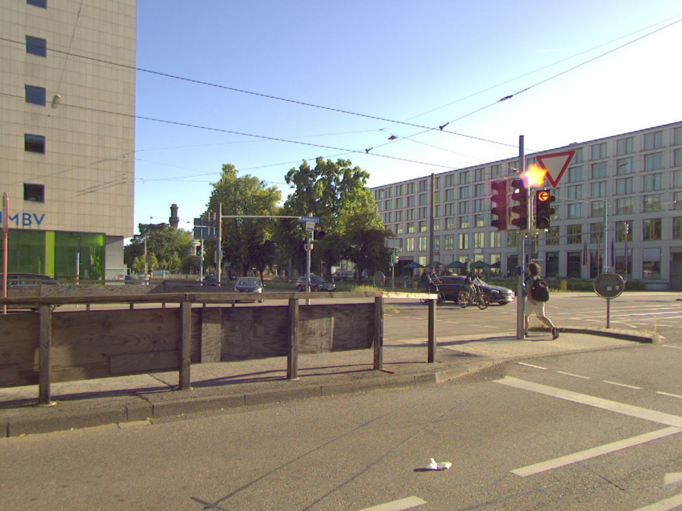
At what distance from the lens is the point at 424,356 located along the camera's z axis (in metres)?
8.36

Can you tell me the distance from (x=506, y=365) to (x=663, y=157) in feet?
275

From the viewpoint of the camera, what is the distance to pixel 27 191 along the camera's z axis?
3978cm

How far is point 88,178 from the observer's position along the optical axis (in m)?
36.0

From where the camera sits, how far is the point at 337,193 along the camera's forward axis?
6695 cm

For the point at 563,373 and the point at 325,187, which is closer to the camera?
the point at 563,373

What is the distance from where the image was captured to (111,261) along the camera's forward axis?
37.1 m

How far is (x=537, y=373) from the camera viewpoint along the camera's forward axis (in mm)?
7856

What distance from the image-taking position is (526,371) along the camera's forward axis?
26.0ft

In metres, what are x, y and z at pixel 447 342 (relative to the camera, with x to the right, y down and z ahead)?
(2.07, 1.66, 10.35)

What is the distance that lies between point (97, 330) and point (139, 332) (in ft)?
1.44

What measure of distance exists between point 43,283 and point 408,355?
12.6 metres

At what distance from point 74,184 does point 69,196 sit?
0.91m

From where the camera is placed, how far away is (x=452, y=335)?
11.5m

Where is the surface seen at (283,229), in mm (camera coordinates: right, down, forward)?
(-8058, -3516, 70353)

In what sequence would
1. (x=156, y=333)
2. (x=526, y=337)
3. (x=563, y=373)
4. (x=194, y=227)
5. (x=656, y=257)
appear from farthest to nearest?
(x=656, y=257) > (x=194, y=227) > (x=526, y=337) > (x=563, y=373) > (x=156, y=333)

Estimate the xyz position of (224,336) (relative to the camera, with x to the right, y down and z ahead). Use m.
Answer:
(-1.39, 0.93, 5.93)

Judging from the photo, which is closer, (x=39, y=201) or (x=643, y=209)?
(x=39, y=201)

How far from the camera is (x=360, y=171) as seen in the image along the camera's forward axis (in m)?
68.8

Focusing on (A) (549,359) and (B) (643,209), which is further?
(B) (643,209)

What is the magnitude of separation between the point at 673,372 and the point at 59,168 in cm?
3741

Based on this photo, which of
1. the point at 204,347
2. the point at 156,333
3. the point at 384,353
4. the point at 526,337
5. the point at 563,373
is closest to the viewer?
the point at 156,333

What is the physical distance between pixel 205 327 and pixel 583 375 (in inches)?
222
